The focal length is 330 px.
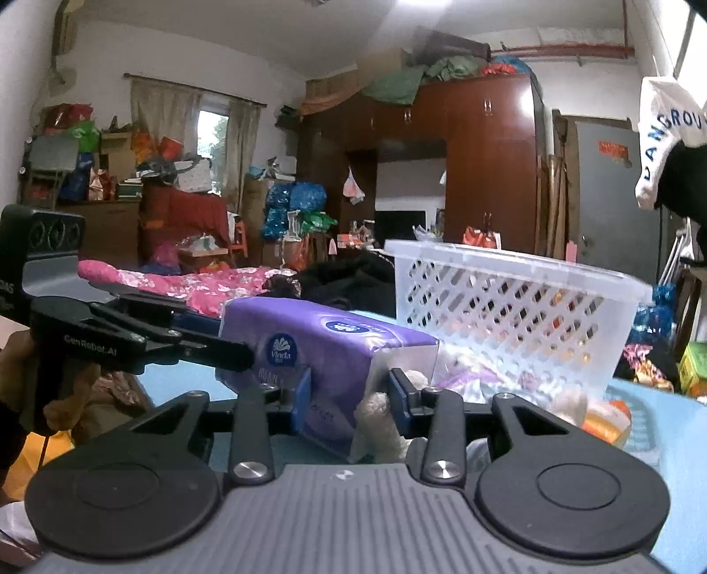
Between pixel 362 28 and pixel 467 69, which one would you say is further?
pixel 362 28

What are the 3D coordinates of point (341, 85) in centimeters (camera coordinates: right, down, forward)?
(-10.3, -228.8, 308.4)

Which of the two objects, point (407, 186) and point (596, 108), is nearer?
point (596, 108)

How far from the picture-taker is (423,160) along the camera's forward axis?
3116mm

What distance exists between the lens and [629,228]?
1.81m

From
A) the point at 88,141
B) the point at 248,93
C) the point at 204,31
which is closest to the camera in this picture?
the point at 88,141

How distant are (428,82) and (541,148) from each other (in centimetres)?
114.8

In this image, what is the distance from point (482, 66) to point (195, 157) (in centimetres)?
277.0

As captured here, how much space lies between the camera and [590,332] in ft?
0.69

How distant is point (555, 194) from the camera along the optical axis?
2221mm

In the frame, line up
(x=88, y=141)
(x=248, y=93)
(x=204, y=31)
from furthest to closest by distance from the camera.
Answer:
(x=248, y=93)
(x=204, y=31)
(x=88, y=141)

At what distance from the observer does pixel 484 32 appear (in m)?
2.33

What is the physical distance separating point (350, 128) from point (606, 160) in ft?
8.04

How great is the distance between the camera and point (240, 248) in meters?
3.42

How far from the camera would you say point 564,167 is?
2211 mm

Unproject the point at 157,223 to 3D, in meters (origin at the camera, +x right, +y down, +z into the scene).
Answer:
(-1.734, -0.644, 2.545)

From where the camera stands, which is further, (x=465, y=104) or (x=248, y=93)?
(x=248, y=93)

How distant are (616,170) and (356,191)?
8.211 feet

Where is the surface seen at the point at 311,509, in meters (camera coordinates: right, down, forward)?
(-0.007, 0.037, 0.049)

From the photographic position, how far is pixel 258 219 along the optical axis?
137.32 inches

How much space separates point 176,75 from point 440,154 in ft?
9.79

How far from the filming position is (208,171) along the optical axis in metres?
2.86

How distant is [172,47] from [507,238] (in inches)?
155.32
